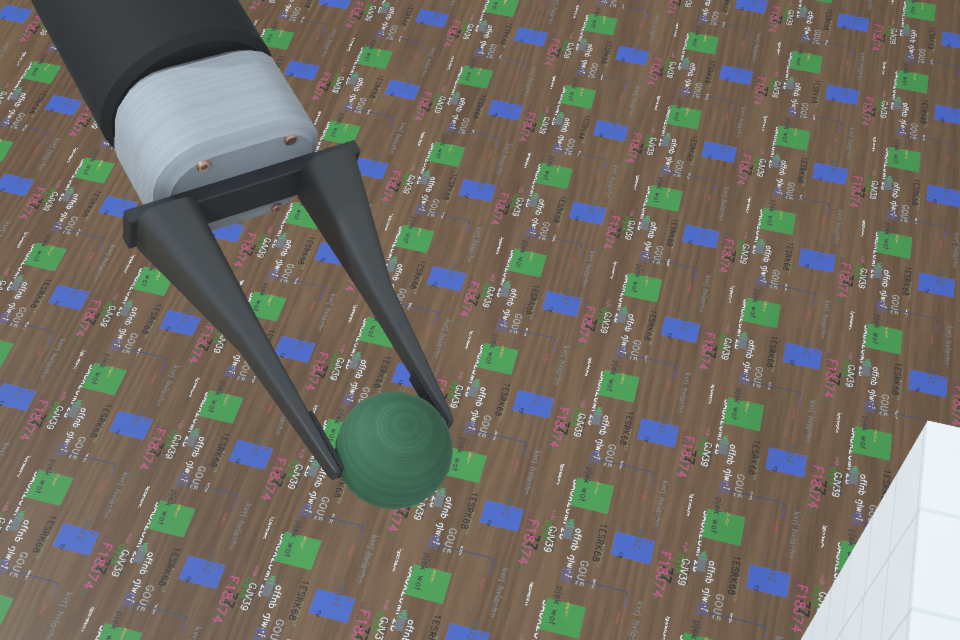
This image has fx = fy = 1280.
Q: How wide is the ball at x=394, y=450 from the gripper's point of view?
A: 0.038m
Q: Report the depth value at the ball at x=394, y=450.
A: 0.416m
